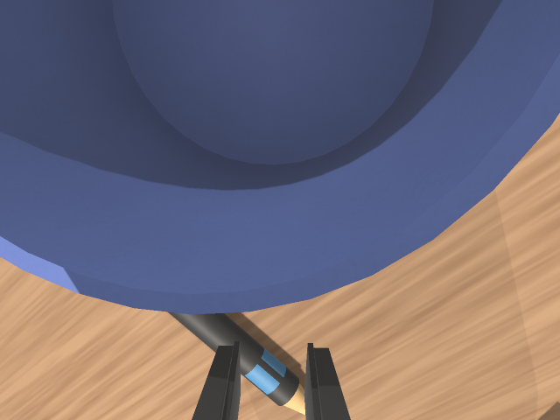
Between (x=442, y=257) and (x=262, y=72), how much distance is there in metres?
0.078

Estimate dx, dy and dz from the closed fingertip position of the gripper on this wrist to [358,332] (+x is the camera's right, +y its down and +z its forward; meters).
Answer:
(0.028, 0.010, 0.055)

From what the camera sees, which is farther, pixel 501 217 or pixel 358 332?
pixel 358 332

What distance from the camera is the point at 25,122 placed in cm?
7.1

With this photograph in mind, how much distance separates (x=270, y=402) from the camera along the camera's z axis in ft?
0.505

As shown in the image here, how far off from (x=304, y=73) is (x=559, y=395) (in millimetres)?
136

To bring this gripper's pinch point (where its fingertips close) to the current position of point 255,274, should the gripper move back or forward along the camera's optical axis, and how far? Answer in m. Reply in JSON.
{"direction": "back", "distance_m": 0.030}

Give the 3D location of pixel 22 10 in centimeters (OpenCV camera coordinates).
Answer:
(-5.1, -3.9, 7.9)

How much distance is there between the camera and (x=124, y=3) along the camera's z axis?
0.109 meters

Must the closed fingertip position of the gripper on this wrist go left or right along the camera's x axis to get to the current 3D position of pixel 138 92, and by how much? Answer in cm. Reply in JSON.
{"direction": "left", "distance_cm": 3.9}

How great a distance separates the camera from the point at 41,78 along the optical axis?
8.0cm

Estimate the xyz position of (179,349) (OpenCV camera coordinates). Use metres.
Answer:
(-0.038, 0.053, 0.152)

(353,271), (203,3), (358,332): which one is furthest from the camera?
(358,332)

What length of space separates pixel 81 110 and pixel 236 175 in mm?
39

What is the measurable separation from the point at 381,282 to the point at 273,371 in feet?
0.157

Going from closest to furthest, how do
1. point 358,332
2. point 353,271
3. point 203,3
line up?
point 353,271 < point 203,3 < point 358,332

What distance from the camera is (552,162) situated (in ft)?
0.364

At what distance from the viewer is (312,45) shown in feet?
0.347

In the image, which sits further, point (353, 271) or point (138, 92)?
point (138, 92)

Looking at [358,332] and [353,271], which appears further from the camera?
[358,332]

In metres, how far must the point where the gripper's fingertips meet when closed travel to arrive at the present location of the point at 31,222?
0.053

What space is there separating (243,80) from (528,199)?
0.088 m

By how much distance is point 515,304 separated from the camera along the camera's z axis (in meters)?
0.126

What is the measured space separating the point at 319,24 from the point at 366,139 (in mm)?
33

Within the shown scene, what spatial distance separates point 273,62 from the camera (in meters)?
0.109

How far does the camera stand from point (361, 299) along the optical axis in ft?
0.439

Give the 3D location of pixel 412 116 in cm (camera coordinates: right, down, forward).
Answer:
(2.6, -1.8, 7.8)
